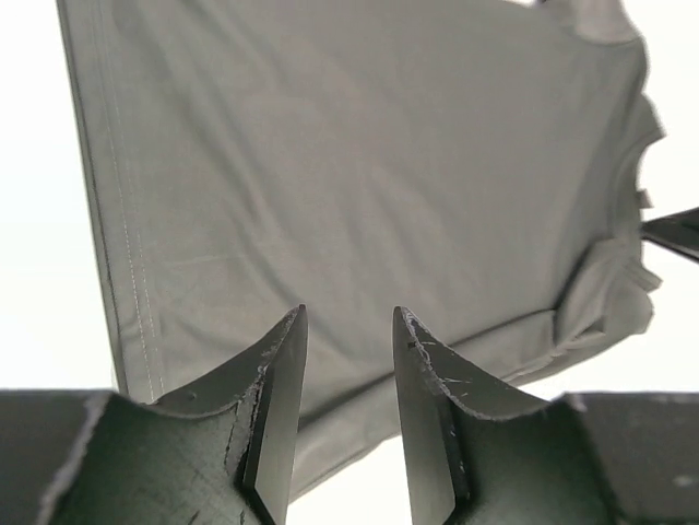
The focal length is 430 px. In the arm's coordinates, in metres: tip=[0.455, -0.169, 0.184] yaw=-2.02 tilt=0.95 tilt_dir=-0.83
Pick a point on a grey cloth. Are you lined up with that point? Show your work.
Grey cloth: at (355, 159)
Spot straight below the gripper: (240, 288)
Gap right in the picture ≈ 0.090 m
Gap up in the picture ≈ 0.098 m
Picture right, in the arm's axes = (cos(yaw), sin(yaw)) = (cos(-2.02), sin(-2.02)) = (-0.434, -0.901)
Picture up, in the arm's axes = (-sin(yaw), cos(yaw)) = (0.901, -0.434)
Move = gap right * picture right + gap up * picture up = 0.090 * (-0.434, -0.901) + 0.098 * (0.901, -0.434) = (0.049, -0.124) m
New position = tip + move = (0.455, -0.169) + (0.049, -0.124) = (0.504, -0.293) m
Distance to move = sqrt(0.049^2 + (-0.124)^2) = 0.133 m
Lined up (within 0.02 m)? 0.133 >= 0.02, so no
